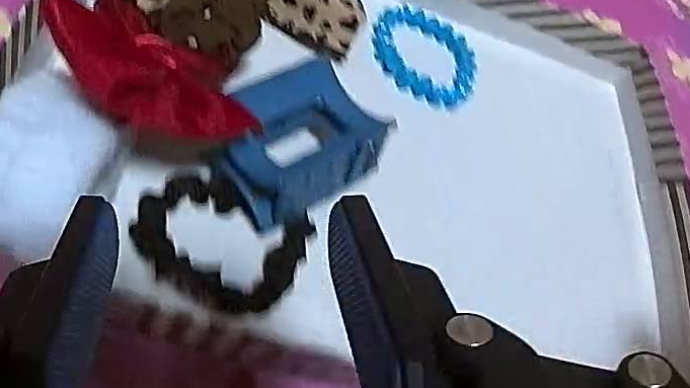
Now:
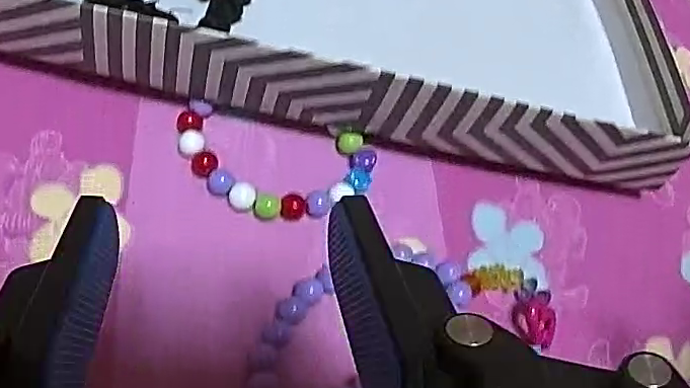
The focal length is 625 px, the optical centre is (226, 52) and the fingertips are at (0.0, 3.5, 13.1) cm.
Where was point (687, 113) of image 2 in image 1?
out of view
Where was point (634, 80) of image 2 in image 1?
[671, 313]
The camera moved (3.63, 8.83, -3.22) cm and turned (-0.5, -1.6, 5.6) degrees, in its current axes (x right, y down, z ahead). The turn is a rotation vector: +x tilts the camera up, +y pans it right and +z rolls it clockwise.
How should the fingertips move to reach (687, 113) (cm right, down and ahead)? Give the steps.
In image 1: out of view, so can't triangulate
Estimated depth ~ 21.3 cm
Right of the camera ~ 19.8 cm
Down from the camera ~ 2.6 cm
From the fingertips = (right, down, depth) - fingertips = (19.8, 2.6, 21.3) - (0.0, 3.5, 13.1) = (19.8, -0.9, 8.2) cm
Between the fingers? no
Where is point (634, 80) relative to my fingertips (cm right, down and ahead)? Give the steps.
In image 1: (671, 313)
Lens distortion: too large to triangulate
Estimated depth ~ 25.8 cm
Right of the camera ~ 20.0 cm
Down from the camera ~ 1.4 cm
From the fingertips = (right, down, depth) - fingertips = (20.0, 1.4, 25.8) - (0.0, 3.5, 13.1) = (20.0, -2.1, 12.7) cm
Between the fingers? no
